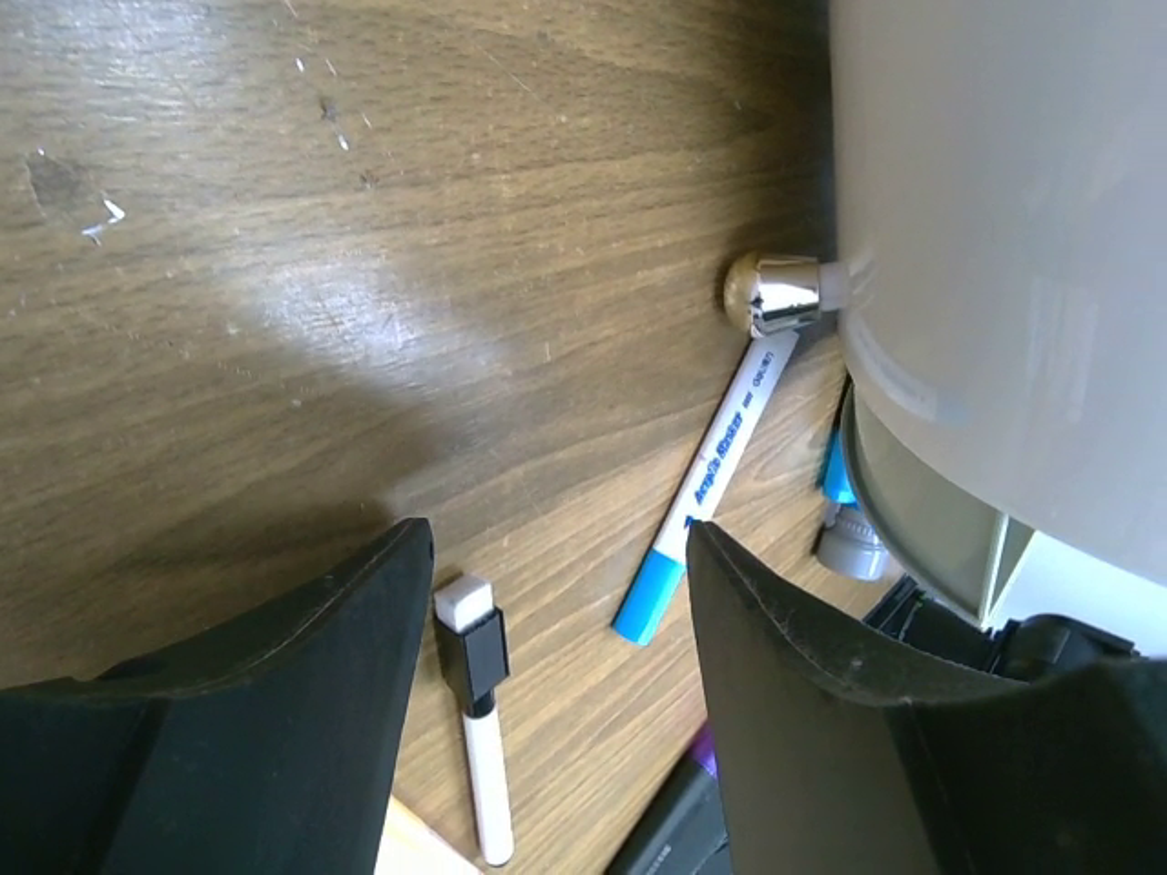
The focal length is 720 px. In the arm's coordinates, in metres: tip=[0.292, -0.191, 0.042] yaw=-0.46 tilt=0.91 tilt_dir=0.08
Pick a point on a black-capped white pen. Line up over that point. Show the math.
Black-capped white pen: pixel (476, 713)
Spot straight below the gripper: (470, 491)
Error right in the picture: about -0.010 m
Error up in the picture: about -0.059 m
Picture right, in the arm's axes = (cos(yaw), sin(yaw)) = (cos(-0.46), sin(-0.46)) = (0.896, -0.444)
Picture up, in the arm's axes = (-sin(yaw), cos(yaw)) = (0.444, 0.896)
Move = error right * picture right + error up * picture up = -0.010 * (0.896, -0.444) + (-0.059) * (0.444, 0.896) = (-0.035, -0.048) m
New position = tip + move = (0.292, -0.191) + (-0.035, -0.048) = (0.257, -0.239) m
Distance to move = sqrt((-0.035)^2 + (-0.048)^2) = 0.059 m
Lined up before moving (within 0.02 m)? 0.059 >= 0.02, so no
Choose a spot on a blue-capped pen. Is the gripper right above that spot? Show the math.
Blue-capped pen: pixel (710, 482)
Spot straight below the gripper: (470, 491)
Error right in the picture: about 0.090 m
Error up in the picture: about -0.031 m
Picture right, in the arm's axes = (cos(yaw), sin(yaw)) = (cos(-0.46), sin(-0.46)) = (0.896, -0.444)
Picture up, in the arm's axes = (-sin(yaw), cos(yaw)) = (0.444, 0.896)
Move = error right * picture right + error up * picture up = 0.090 * (0.896, -0.444) + (-0.031) * (0.444, 0.896) = (0.067, -0.068) m
New position = tip + move = (0.292, -0.191) + (0.067, -0.068) = (0.359, -0.259) m
Distance to move = sqrt(0.067^2 + (-0.068)^2) = 0.095 m
Lined up (within 0.02 m)? 0.095 >= 0.02, so no
